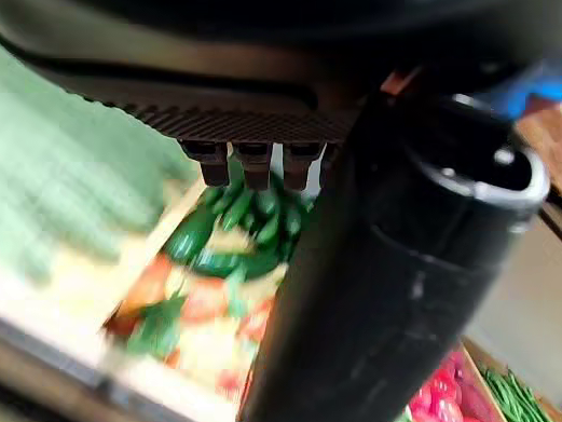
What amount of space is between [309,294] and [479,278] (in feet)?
0.091

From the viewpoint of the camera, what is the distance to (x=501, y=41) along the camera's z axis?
0.045 meters

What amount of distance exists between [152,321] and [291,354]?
236mm

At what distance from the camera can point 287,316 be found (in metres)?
0.066

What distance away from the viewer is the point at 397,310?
5.2 cm

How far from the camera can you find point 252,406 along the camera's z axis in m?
0.081

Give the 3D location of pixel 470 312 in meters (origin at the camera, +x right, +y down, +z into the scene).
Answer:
(0.031, 0.017, 0.053)

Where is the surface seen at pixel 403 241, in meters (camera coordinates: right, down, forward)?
(0.018, 0.004, 0.048)

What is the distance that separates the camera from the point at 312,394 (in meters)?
0.065

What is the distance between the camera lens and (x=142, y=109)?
0.232 feet

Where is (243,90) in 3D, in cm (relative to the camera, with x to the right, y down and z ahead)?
(-0.6, -2.1, 5.8)

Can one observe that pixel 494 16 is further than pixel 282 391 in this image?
No

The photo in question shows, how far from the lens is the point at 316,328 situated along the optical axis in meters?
0.060

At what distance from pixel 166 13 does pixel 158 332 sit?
26.9 cm

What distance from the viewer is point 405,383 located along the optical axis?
60 mm

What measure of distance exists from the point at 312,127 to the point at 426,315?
0.147 feet

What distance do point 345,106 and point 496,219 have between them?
0.032m

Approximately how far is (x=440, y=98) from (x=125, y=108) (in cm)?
6.1

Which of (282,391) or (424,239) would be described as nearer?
(424,239)

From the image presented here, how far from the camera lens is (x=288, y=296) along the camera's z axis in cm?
6.8
